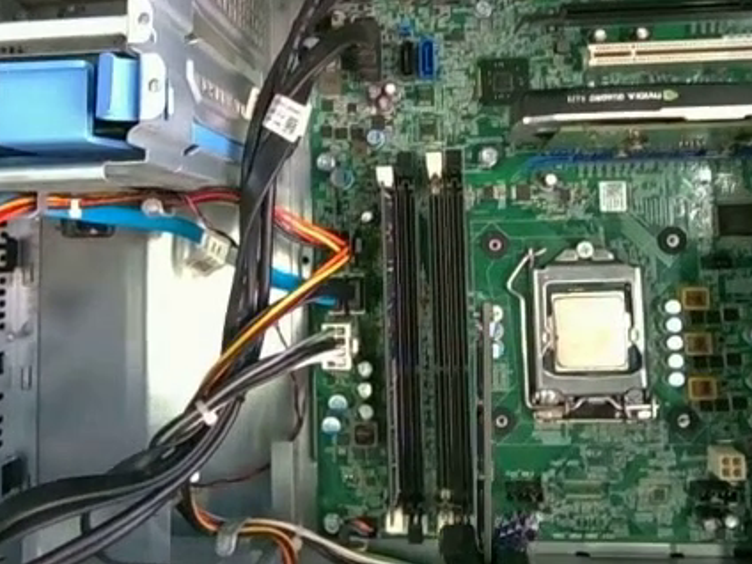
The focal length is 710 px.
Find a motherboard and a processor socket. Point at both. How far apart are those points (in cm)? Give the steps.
Motherboard: pixel (603, 188), depth ≈ 30.6 cm
Processor socket: pixel (584, 352), depth ≈ 29.9 cm
Gap across the image ≈ 7.0 cm
Depth gap = 30.6 - 29.9 = 0.7 cm
Total distance = √(gap across the image² + depth gap²) = √(7.0² + 0.7²) = 7.0 cm
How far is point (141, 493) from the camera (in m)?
0.226
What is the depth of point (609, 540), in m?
0.302
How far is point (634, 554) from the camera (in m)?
0.299
